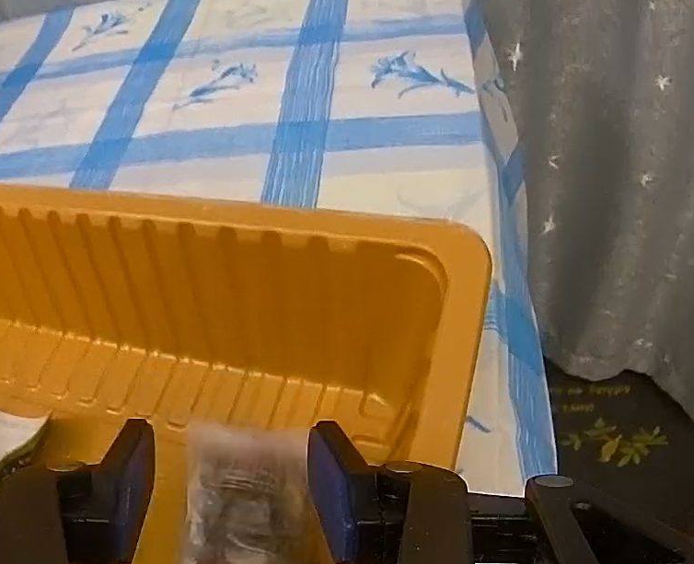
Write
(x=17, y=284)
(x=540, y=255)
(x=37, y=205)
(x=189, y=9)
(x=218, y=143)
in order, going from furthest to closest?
1. (x=540, y=255)
2. (x=189, y=9)
3. (x=218, y=143)
4. (x=17, y=284)
5. (x=37, y=205)

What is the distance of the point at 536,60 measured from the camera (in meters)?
0.627

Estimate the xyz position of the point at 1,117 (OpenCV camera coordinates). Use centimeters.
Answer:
(-23.9, -11.7, 43.0)

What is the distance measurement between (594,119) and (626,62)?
82 millimetres

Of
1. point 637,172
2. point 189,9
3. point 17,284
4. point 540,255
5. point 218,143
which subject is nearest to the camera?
point 17,284

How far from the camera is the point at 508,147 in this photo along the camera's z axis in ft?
1.656

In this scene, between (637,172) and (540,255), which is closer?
(637,172)

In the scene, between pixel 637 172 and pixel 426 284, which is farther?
pixel 637 172

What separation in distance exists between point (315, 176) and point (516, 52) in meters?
0.356

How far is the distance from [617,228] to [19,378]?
73.5cm

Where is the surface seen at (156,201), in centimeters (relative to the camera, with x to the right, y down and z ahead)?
(-6.7, -2.9, 23.6)

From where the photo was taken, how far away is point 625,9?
1.940 ft

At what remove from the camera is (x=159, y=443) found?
24.9cm

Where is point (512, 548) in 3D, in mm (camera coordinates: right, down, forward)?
(24, 37, 89)

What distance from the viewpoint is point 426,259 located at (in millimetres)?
208

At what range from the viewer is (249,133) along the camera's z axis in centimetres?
37.0

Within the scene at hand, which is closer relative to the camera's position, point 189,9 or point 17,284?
point 17,284

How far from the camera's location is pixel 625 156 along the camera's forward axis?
2.396 feet

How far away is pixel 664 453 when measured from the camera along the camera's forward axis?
98.0cm

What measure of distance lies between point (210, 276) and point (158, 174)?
14.1 cm

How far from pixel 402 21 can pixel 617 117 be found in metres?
0.364

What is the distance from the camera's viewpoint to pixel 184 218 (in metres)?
0.228

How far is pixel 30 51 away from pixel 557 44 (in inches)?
19.23
